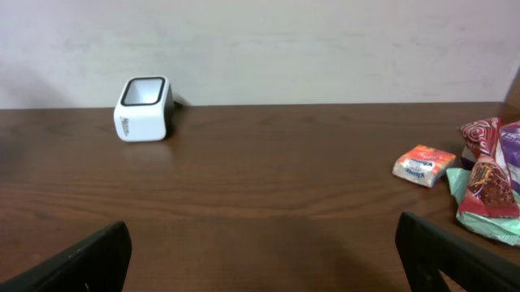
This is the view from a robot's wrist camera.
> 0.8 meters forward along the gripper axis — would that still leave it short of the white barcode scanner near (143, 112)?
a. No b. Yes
a
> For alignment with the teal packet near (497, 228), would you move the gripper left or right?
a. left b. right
b
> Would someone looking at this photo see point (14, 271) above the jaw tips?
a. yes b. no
b
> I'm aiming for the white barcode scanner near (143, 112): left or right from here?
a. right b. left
b
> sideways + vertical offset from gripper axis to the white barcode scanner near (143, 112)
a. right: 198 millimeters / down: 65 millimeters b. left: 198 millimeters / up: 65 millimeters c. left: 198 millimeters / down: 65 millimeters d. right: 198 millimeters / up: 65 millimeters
c
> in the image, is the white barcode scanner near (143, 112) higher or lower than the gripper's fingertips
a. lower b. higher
b
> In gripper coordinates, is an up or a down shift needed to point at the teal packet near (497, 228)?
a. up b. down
b
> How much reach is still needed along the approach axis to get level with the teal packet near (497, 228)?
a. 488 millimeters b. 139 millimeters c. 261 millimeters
b
